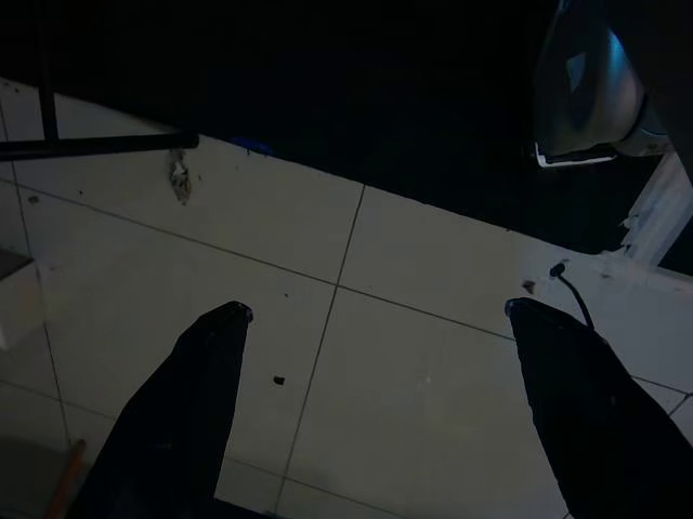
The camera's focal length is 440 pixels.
How far is point <311, 111> from where the picture was taken (cm)?

58.4

I wonder if point <636, 217> is further away from the camera than point <302, 367>. Yes or no?

no

Which is the more distant of point <428, 117> and point <469, 438>?

point <469, 438>

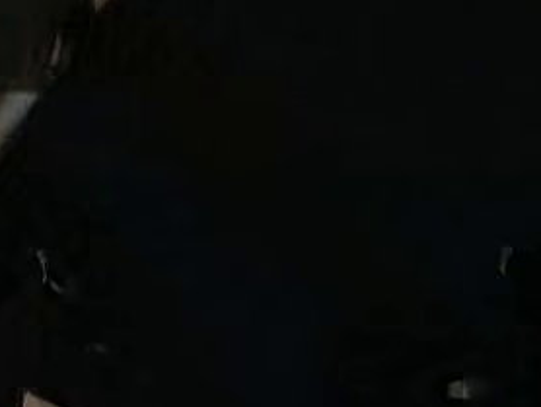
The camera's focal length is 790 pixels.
How far is point <109, 250> from where the picture was taken (cm)?

64.9

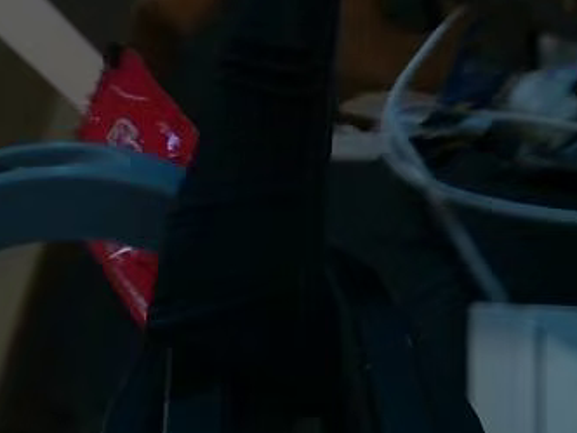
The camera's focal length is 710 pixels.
How far is point <214, 306> from where the picture was taken (cm)?

8.3

